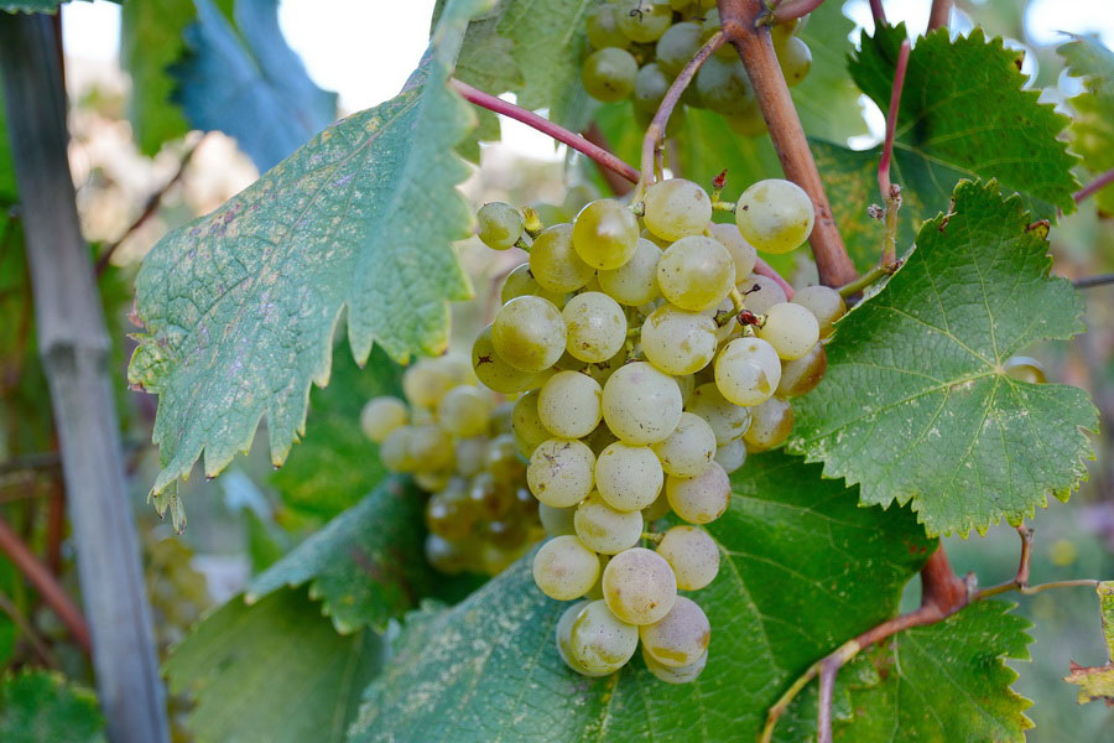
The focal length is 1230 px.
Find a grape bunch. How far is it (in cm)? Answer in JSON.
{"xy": [646, 398], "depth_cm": 24.0}
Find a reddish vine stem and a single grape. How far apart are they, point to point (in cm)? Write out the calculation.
Reddish vine stem: at (546, 128), depth ≈ 25.6 cm
Single grape: at (641, 404), depth ≈ 23.9 cm
Difference in the image plane ≈ 6.0 cm
Depth difference = 25.6 − 23.9 = 1.7 cm
Straight-line distance = √(difference in the image plane² + depth difference²) = √(6.0² + 1.7²) = 6.2 cm
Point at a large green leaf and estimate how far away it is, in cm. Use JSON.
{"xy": [954, 377], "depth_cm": 26.3}
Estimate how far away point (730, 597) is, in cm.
28.7
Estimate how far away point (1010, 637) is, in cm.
26.8
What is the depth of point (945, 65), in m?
0.29
